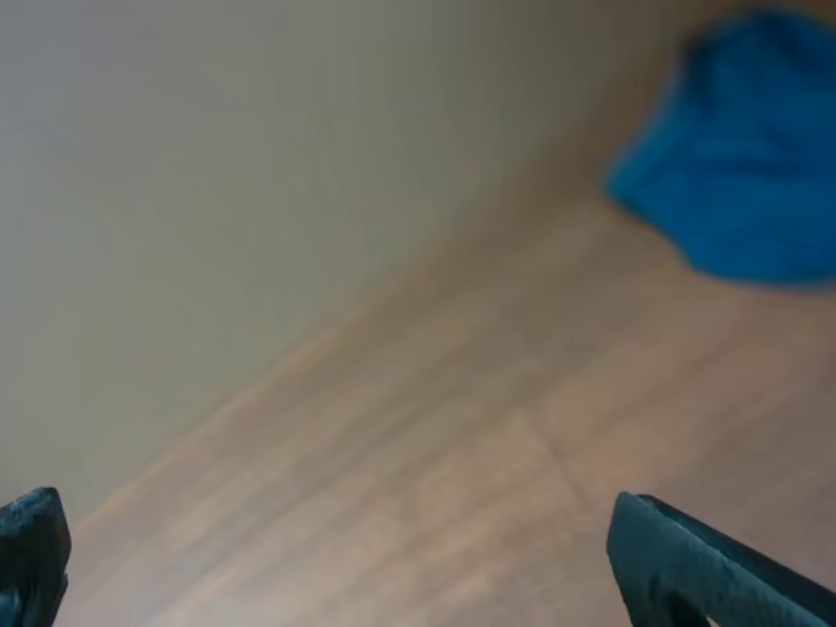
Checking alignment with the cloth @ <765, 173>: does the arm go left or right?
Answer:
right
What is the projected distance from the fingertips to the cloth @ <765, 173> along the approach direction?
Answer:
30.4 centimeters
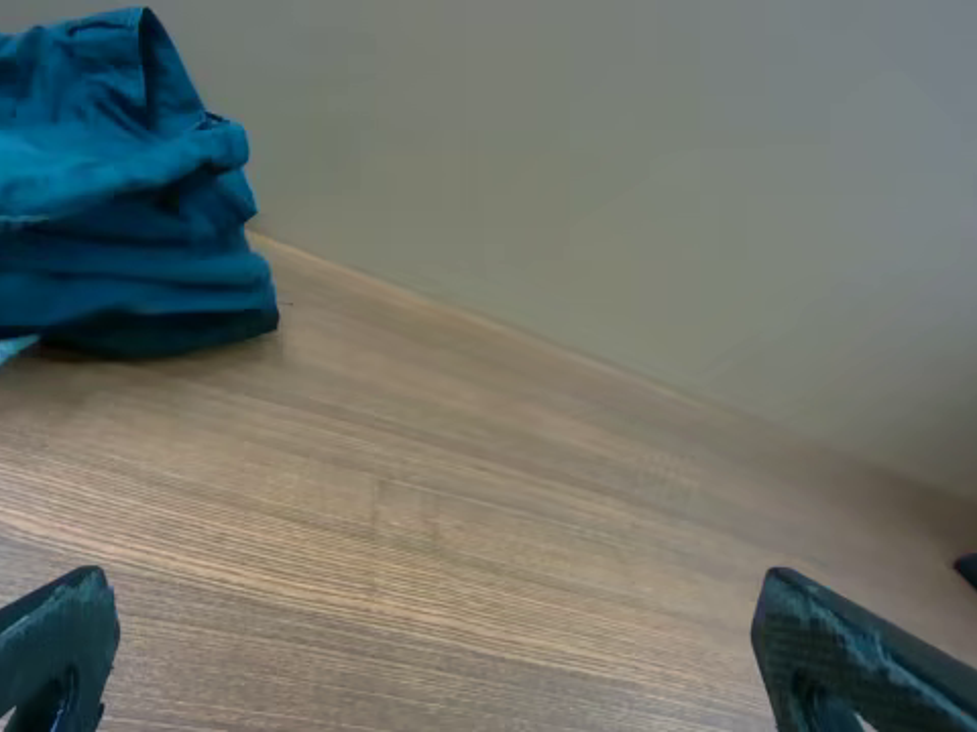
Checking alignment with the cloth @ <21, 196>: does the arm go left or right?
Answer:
left
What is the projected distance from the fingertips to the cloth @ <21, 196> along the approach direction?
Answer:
21.6 centimeters
